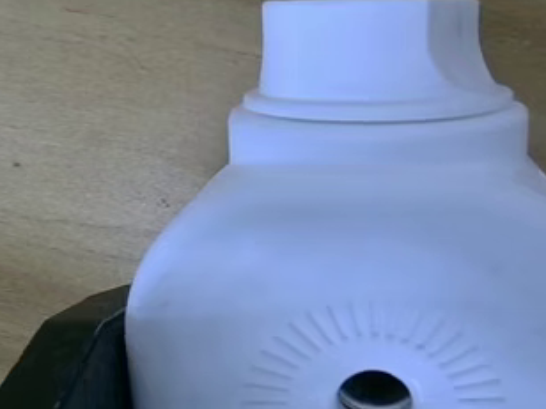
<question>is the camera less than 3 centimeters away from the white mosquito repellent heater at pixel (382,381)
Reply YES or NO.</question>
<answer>NO</answer>
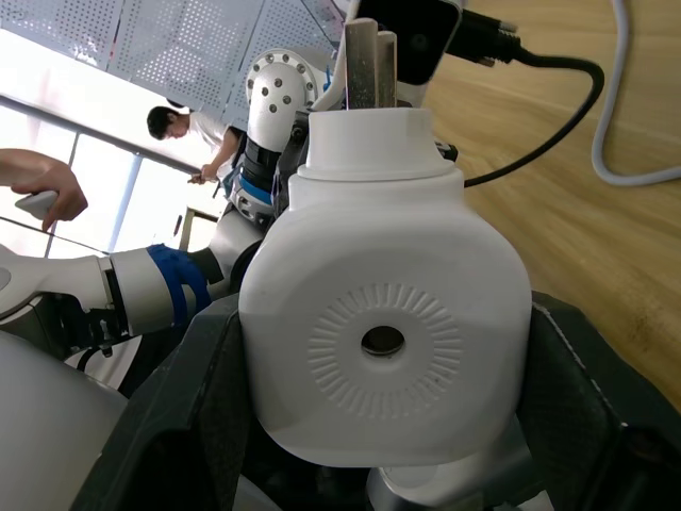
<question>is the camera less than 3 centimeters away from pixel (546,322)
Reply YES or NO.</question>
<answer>NO</answer>
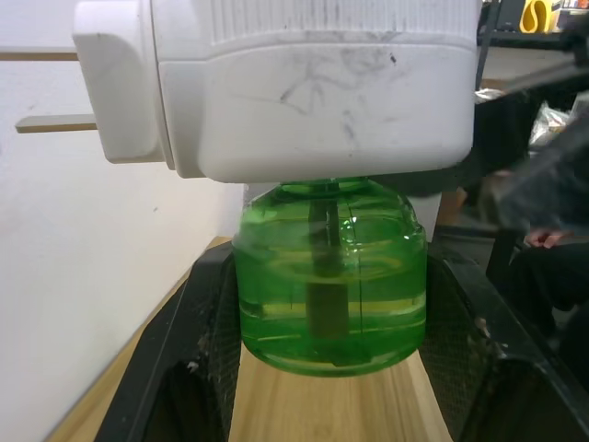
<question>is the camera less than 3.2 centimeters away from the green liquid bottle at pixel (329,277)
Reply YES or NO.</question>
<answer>NO</answer>
